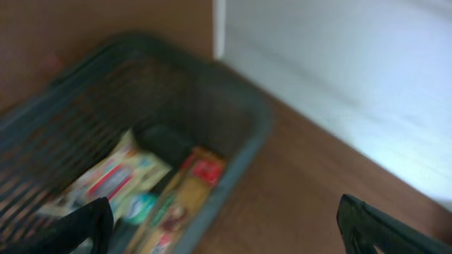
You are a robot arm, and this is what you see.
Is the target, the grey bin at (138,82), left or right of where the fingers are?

My answer: left.

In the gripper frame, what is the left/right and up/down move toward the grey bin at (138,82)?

It's 17.4 centimeters to the left and 4.6 centimeters down in the gripper's frame.

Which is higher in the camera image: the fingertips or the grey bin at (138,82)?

The grey bin at (138,82) is higher in the camera image.

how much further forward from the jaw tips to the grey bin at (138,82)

Looks like 37.4 centimeters.

